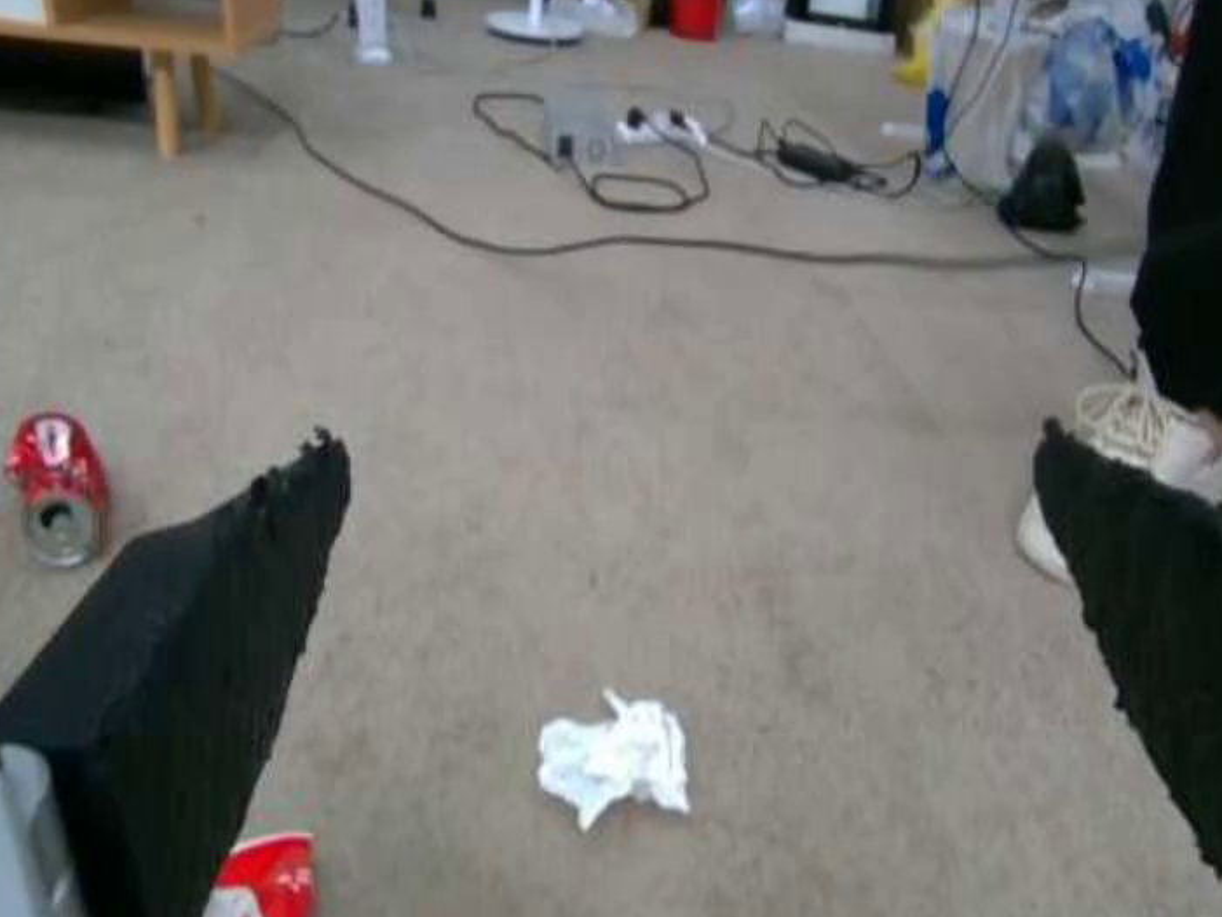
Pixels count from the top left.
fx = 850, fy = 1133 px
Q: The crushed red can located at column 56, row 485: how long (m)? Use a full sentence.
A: The estimated length of the crushed red can located at column 56, row 485 is 0.135 m.
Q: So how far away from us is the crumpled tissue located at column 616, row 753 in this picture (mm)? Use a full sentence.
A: The crumpled tissue located at column 616, row 753 has a depth from the camera of 602 mm.
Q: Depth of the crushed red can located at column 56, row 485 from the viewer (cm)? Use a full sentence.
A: From the lens, the crushed red can located at column 56, row 485 is about 69.3 cm away.
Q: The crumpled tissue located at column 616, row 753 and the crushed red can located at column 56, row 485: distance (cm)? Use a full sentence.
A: The crumpled tissue located at column 616, row 753 and the crushed red can located at column 56, row 485 are 49.0 cm apart.
